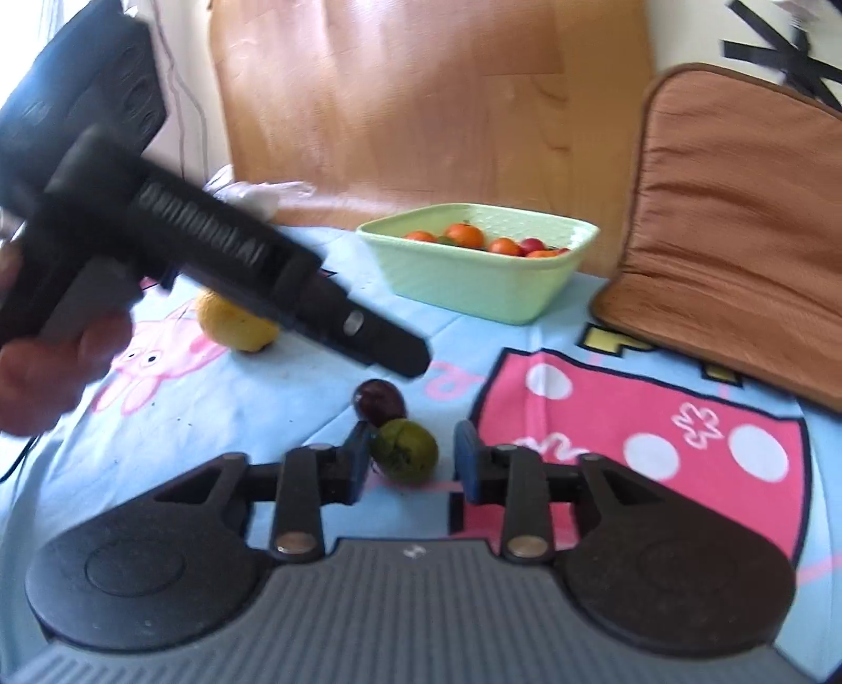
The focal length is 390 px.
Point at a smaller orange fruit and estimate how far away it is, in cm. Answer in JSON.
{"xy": [469, 236], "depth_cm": 36.1}
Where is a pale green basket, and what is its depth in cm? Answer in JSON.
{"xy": [501, 288], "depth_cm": 24.2}
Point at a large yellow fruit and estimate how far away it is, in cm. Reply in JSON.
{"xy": [235, 329], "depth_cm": 23.1}
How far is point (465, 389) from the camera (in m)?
0.205
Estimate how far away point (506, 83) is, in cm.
33.5
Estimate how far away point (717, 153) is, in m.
0.238
